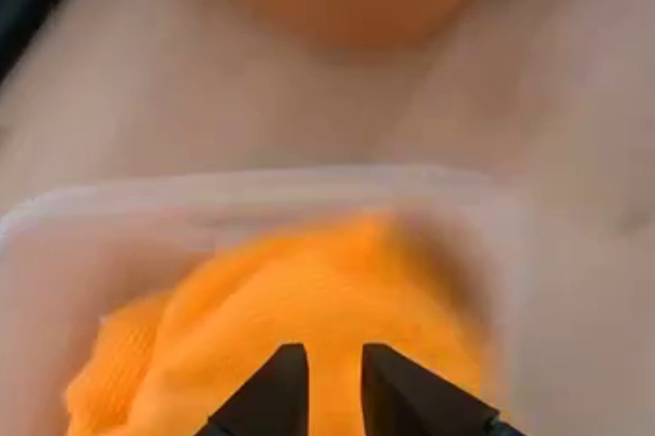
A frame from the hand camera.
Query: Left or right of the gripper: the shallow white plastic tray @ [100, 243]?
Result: Easy: left.
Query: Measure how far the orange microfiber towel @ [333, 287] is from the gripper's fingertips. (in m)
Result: About 0.043 meters from the orange microfiber towel @ [333, 287].
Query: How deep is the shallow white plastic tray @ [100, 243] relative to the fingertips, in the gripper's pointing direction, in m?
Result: About 0.136 meters, forward only.
